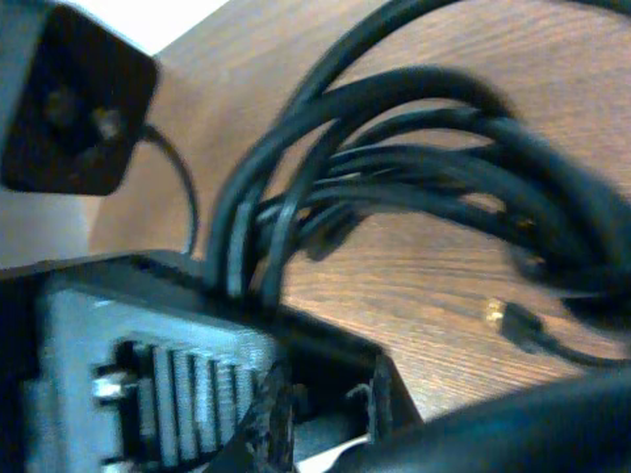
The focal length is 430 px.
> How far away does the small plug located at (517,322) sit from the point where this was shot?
206 millimeters
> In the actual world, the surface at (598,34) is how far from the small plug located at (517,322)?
160 millimeters
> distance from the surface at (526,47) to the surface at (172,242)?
432 millimeters
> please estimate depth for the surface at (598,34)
219 millimeters
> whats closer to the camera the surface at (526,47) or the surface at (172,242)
The surface at (526,47)
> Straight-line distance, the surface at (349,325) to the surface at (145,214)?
455 millimeters
